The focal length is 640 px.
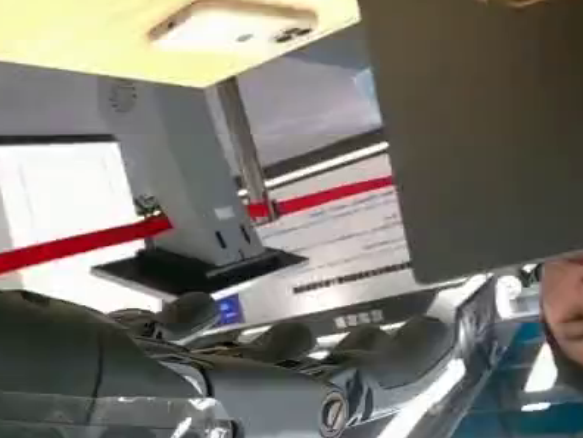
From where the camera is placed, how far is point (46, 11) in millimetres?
422

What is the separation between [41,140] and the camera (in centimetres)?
336.1

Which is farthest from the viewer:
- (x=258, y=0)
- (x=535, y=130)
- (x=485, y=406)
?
(x=485, y=406)

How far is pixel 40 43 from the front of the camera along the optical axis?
470 mm

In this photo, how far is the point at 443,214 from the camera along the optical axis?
13.03 inches

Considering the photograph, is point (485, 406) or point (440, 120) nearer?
point (440, 120)

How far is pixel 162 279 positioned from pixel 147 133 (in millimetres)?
355

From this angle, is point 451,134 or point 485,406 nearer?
point 451,134

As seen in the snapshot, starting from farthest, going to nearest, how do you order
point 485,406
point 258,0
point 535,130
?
1. point 485,406
2. point 258,0
3. point 535,130

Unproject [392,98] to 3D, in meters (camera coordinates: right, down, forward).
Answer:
(0.055, -0.067, 0.347)

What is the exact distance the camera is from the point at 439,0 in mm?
340

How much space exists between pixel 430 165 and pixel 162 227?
1317 millimetres

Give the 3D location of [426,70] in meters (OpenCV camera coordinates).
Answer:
(0.073, -0.080, 0.339)

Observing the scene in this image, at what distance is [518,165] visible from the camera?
0.314m

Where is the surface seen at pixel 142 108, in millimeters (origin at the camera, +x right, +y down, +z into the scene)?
(-358, -265, 1518)

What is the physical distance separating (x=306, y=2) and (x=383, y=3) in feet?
0.641

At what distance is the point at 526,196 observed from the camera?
0.312m

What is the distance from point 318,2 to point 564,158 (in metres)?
0.307

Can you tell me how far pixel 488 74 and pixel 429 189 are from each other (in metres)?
0.066

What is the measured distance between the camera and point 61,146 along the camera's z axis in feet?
10.895

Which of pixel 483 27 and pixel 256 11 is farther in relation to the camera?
pixel 256 11

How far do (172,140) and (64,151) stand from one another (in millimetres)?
2044

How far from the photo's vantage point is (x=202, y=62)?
622mm
